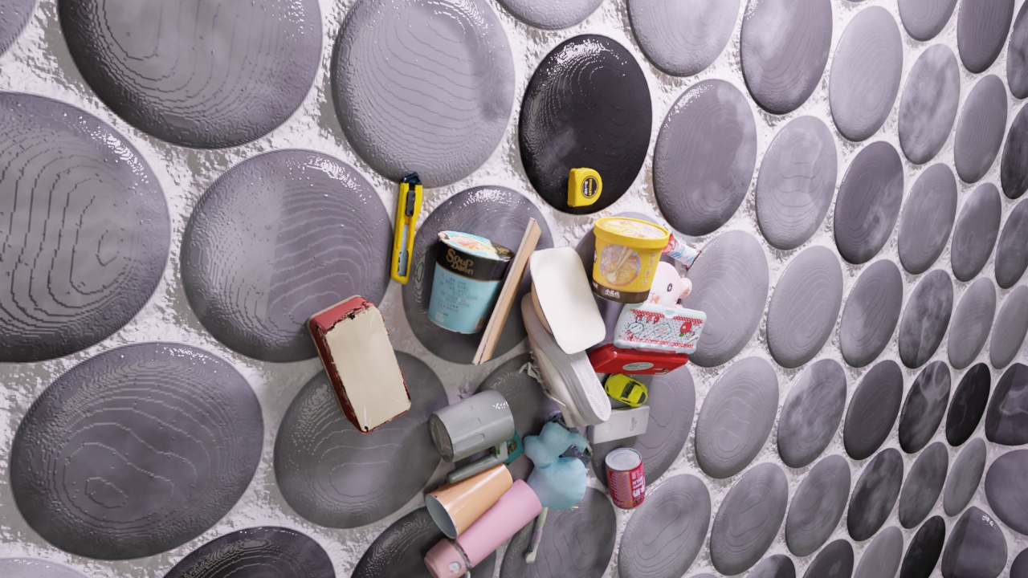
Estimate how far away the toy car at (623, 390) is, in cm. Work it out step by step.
Endpoints: (605, 380), (646, 400)
Actual size ≈ 8.2 cm
Size in the image = sqrt((646 - 605)^2 + (400 - 380)^2) = 46 px
Focal length ≈ 740 px
Distance = focal length * actual size / size in the image = 740 * 8.2 / 46 = 131.9 cm
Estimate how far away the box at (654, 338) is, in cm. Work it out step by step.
Endpoints: (593, 350), (693, 352)
Actual size ≈ 17.0 cm
Size in the image = sqrt((693 - 593)^2 + (352 - 350)^2) = 100 px
Distance = focal length * actual size / size in the image = 740 * 17.0 / 100 = 125.8 cm
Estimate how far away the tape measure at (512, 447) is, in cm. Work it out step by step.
Endpoints: (516, 429), (509, 464)
Actual size ≈ 5.6 cm
Size in the image = sqrt((516 - 509)^2 + (464 - 429)^2) = 36 px
Distance = focal length * actual size / size in the image = 740 * 5.6 / 36 = 115.1 cm
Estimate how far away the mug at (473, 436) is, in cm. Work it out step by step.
Endpoints: (435, 446), (512, 415)
Actual size ≈ 12.5 cm
Size in the image = sqrt((512 - 435)^2 + (446 - 415)^2) = 83 px
Distance = focal length * actual size / size in the image = 740 * 12.5 / 83 = 111.4 cm
